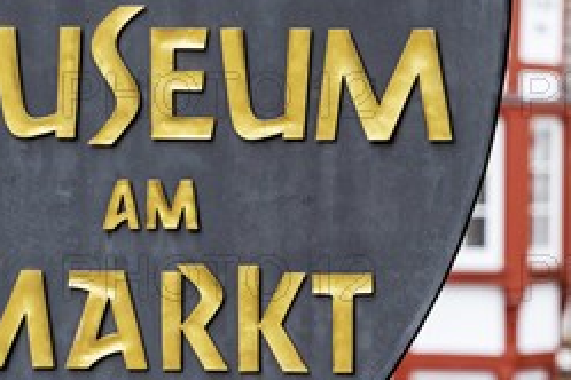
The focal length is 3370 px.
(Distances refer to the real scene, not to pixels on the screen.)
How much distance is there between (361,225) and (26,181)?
69cm

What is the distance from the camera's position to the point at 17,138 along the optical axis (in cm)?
684

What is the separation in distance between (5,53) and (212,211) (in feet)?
1.73

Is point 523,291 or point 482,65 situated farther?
point 523,291

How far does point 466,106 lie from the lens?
6.82 meters

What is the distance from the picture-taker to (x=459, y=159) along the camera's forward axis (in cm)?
682

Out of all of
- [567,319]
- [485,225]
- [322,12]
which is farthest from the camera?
[567,319]

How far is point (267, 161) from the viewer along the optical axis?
22.3ft

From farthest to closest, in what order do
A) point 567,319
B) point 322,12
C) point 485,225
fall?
point 567,319 > point 485,225 > point 322,12

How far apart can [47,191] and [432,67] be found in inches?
32.4

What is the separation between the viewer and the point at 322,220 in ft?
22.4

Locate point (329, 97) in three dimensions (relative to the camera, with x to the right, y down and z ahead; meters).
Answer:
(0.09, -0.19, 6.79)

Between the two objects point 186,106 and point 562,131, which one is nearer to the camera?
point 186,106

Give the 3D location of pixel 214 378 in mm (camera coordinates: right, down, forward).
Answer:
(-144, 384, 6840)

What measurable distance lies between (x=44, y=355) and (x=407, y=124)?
2.88 ft

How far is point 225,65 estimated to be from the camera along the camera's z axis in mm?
6803

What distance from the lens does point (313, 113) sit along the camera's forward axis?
6796 mm

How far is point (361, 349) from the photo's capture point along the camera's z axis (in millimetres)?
6851

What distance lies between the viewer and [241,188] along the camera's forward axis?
682 centimetres

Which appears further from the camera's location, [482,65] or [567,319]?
[567,319]

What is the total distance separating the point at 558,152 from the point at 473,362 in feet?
5.64

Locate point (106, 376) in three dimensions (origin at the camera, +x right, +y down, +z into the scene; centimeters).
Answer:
(-36, 38, 687)

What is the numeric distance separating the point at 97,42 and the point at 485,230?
50.3ft
